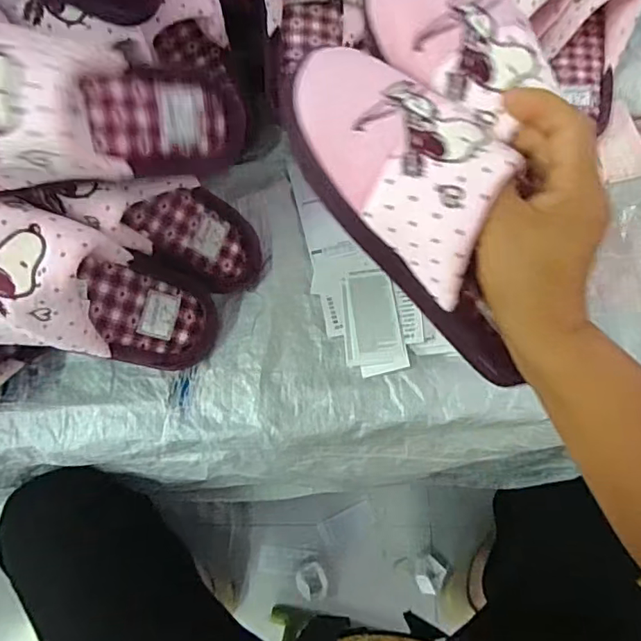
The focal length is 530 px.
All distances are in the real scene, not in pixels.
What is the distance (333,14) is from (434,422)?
0.362m

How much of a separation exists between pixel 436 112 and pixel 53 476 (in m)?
0.485

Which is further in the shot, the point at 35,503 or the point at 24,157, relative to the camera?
the point at 35,503

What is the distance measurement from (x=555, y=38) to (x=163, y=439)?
52.3 cm

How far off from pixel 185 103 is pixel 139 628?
0.483m

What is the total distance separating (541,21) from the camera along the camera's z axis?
0.520m

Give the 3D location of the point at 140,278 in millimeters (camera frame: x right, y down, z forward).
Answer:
(-138, -32, 407)

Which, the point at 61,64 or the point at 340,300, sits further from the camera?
the point at 340,300

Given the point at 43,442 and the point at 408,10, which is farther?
the point at 43,442

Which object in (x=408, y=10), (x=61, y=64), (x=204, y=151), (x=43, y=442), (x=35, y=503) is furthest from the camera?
(x=35, y=503)

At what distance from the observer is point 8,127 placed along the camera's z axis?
27.4cm

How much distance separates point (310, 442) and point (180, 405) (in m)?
0.108

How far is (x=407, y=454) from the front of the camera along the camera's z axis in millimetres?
498

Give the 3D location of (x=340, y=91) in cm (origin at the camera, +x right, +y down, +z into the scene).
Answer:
(1.1, -13.2, 30.6)

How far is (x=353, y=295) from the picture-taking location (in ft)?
1.513

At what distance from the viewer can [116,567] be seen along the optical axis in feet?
1.744

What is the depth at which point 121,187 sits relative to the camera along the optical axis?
36.9 cm

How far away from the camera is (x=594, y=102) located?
53.3 cm

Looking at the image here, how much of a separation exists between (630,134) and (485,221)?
349 millimetres

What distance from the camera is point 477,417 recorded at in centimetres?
43.7

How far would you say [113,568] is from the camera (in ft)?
1.739

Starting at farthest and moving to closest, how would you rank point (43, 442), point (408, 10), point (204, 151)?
point (43, 442), point (204, 151), point (408, 10)

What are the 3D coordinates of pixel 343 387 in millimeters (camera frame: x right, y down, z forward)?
(19, 55, 437)
